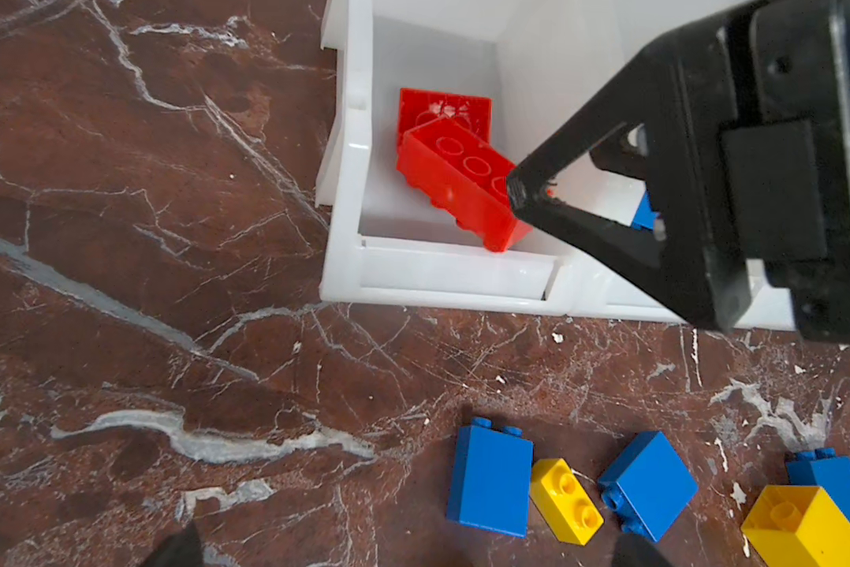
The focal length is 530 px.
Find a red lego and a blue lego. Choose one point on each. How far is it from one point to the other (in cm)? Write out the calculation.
Red lego: at (451, 167), depth ≈ 24.4 cm
Blue lego: at (493, 456), depth ≈ 23.5 cm
Gap in the image plane ≈ 12.2 cm
Depth gap = 24.4 - 23.5 = 0.9 cm
Distance = sqrt(gap in the image plane^2 + depth gap^2) = sqrt(12.2^2 + 0.9^2) = 12.2 cm
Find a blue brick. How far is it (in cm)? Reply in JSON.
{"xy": [819, 469], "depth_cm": 29.1}
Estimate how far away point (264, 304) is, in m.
0.240
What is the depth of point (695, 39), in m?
0.111
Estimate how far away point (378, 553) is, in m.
0.223
